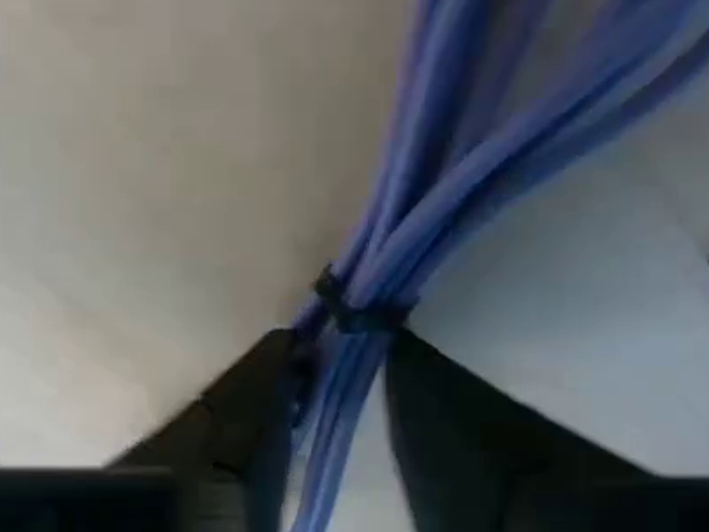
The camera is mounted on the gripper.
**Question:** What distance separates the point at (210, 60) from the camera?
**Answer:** 7.9cm.

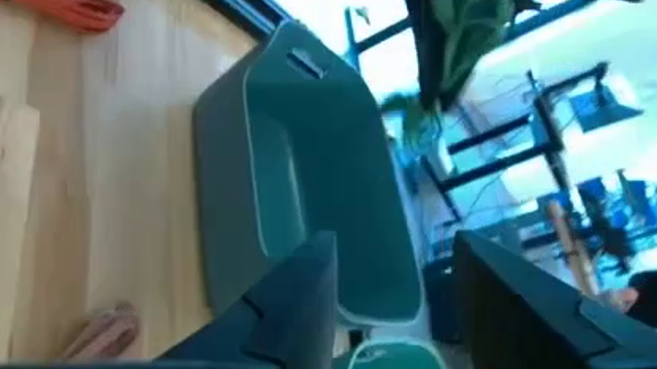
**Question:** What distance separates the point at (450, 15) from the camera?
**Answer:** 25.3cm.

